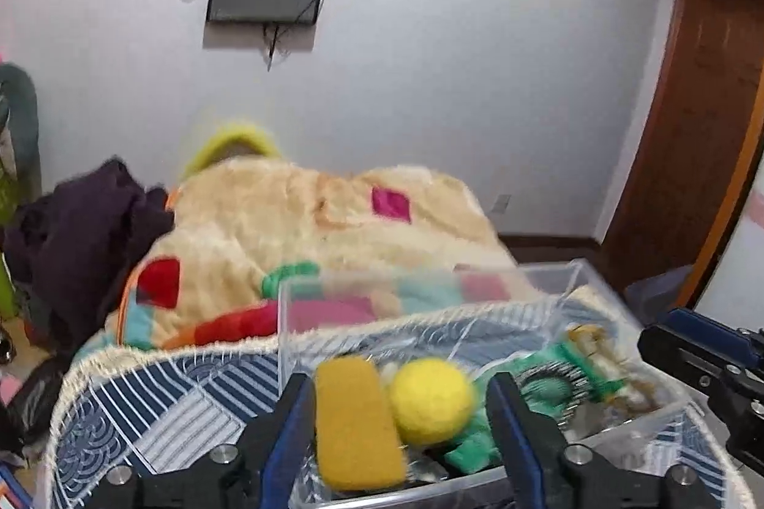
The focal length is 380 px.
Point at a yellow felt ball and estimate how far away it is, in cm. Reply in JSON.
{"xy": [431, 397], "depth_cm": 18.0}
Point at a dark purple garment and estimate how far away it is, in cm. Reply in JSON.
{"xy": [121, 223], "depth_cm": 46.7}
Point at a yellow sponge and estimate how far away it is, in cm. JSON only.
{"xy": [359, 447], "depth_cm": 15.3}
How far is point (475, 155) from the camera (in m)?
1.639
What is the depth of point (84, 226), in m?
0.428
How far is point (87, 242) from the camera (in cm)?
41.8
